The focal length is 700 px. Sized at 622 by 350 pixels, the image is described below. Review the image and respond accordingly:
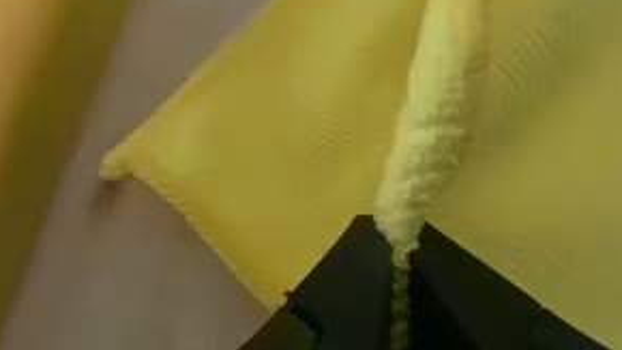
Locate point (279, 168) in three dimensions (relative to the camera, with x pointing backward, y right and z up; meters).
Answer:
(-0.173, -0.008, 0.002)

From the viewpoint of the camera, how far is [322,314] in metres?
0.07

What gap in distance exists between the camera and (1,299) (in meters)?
0.18

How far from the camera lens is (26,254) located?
0.614ft

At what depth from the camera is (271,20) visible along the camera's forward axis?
18.0 centimetres

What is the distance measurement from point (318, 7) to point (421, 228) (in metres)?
0.09

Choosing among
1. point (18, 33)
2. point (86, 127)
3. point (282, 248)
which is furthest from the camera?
point (86, 127)

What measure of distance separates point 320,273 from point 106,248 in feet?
0.38

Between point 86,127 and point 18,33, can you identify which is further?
point 86,127

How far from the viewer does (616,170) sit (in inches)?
6.49

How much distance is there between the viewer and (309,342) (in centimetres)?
6.7

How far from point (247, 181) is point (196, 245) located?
23mm

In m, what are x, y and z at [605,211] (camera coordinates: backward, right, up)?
(-0.164, 0.070, -0.009)

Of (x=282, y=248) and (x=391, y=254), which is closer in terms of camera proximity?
(x=391, y=254)

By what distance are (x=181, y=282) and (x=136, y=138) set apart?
3.9 centimetres

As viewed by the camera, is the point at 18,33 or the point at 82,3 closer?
the point at 18,33

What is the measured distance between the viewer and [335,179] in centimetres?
16.9

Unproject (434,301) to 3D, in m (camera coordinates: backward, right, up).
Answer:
(-0.080, 0.014, -0.014)

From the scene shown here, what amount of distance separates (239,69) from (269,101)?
0.040 feet

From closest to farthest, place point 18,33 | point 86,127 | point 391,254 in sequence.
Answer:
point 391,254, point 18,33, point 86,127

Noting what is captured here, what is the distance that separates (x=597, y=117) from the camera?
0.17m

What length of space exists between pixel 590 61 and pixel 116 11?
130 mm

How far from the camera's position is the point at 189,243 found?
0.601ft
